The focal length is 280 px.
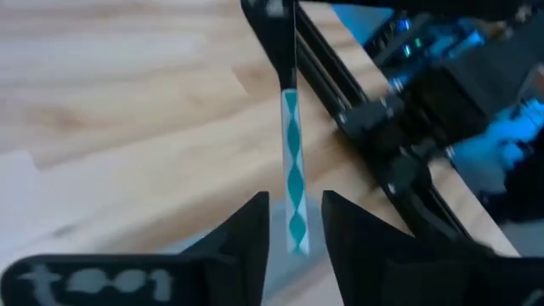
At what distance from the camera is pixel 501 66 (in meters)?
0.251

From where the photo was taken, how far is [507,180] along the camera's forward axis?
224.6cm

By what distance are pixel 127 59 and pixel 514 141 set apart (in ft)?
10.517

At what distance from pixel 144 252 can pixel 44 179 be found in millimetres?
92

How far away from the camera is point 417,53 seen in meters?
2.161

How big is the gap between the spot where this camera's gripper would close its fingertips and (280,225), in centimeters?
17.0

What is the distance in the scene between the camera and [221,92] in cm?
32.2

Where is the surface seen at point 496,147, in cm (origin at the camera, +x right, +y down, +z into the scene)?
(205.7, -7.5, 250.9)

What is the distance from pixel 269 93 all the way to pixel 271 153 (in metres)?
0.090

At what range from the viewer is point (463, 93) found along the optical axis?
26.1cm

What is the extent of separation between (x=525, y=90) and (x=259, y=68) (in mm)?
282

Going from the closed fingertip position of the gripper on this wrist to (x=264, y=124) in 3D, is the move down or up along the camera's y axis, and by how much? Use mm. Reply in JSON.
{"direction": "up", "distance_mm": 56}

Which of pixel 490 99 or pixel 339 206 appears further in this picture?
pixel 490 99

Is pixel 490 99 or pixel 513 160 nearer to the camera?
pixel 490 99

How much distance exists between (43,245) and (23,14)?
222mm

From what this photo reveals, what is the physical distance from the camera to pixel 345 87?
421mm

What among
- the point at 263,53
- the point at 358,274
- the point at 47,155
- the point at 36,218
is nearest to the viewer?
the point at 358,274

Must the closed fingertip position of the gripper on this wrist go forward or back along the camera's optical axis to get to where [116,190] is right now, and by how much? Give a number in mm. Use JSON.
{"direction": "forward", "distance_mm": 114}

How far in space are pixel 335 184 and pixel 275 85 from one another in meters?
0.152

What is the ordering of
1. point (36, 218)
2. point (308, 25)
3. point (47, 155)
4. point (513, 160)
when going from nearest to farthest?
1. point (36, 218)
2. point (47, 155)
3. point (308, 25)
4. point (513, 160)

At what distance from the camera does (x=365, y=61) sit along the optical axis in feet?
1.647

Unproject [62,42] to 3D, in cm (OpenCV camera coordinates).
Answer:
(-20.4, -10.9, 26.2)

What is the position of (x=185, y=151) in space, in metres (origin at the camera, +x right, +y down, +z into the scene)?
(-0.085, -0.004, 0.266)

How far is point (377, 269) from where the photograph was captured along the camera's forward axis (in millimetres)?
63

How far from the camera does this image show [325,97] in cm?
38.8

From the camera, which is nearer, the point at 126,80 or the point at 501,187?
the point at 126,80

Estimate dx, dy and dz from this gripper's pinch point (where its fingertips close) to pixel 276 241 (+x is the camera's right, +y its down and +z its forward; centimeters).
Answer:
(-0.7, 6.3, 15.2)
